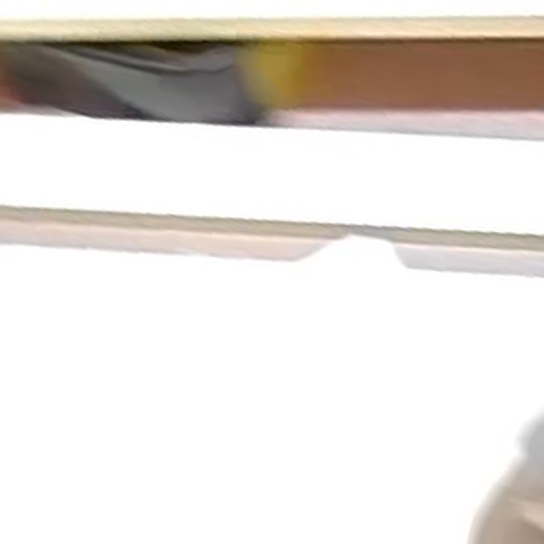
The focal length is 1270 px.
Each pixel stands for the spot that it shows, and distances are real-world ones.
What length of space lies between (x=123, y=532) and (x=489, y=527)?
7.82 inches

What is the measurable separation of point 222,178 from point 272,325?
92 millimetres

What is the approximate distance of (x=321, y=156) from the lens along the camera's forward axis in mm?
622

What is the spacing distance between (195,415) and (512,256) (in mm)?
168

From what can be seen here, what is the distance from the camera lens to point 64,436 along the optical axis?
0.585 meters

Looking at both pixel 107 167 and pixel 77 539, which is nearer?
pixel 77 539

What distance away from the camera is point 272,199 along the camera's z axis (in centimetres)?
61.6

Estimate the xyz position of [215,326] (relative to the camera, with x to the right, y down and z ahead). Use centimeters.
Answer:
(-2.5, 2.4, 57.3)

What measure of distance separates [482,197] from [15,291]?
0.728ft

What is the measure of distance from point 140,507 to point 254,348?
0.086 metres

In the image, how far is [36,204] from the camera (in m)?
0.634

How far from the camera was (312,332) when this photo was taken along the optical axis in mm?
564

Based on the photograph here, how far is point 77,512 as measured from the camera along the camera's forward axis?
57.6cm

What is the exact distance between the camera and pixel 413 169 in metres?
0.613

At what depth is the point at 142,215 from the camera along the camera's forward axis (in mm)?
627

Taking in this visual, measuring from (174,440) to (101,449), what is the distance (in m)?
0.034

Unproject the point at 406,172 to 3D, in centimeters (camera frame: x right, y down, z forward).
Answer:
(6.5, -4.8, 61.2)

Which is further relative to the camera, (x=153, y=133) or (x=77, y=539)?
(x=153, y=133)

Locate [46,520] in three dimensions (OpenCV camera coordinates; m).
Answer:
(-0.099, 0.110, 0.577)

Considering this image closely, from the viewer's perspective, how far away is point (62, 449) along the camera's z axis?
0.584m
